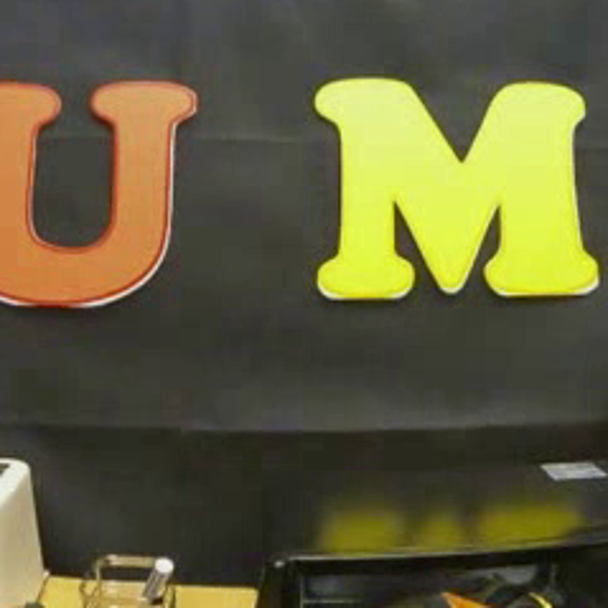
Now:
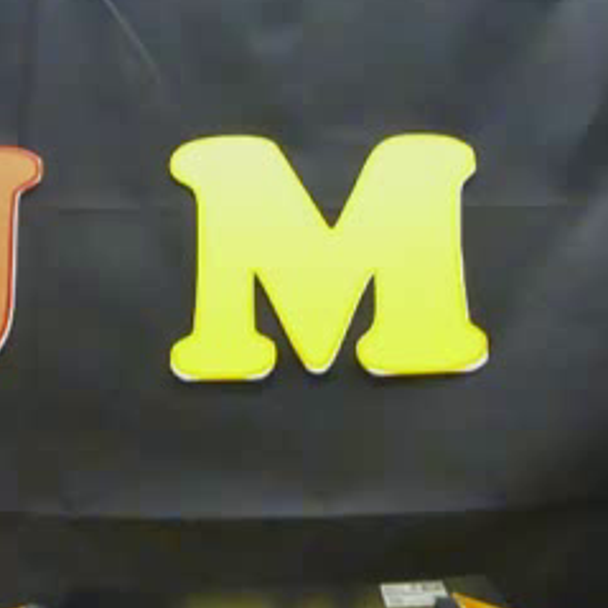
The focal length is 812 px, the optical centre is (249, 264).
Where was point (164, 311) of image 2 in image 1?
[310, 235]
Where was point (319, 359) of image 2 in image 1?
[451, 281]
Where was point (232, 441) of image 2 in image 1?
[371, 359]
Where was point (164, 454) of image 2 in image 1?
[307, 371]
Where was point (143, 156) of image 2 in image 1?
[290, 94]
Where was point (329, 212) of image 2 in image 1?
[459, 149]
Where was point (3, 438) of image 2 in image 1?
[156, 357]
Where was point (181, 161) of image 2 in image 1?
[326, 99]
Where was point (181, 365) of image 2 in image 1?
[327, 284]
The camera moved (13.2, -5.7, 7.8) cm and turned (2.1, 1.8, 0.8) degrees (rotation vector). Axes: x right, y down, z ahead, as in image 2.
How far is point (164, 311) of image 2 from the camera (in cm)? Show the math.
Match in image 1: (310, 235)
Lens distortion: too large to triangulate
Depth by eye ~ 82.4 cm
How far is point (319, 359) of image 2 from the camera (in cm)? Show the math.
Match in image 1: (451, 281)
Lens distortion: too large to triangulate
Depth by eye ~ 81.3 cm
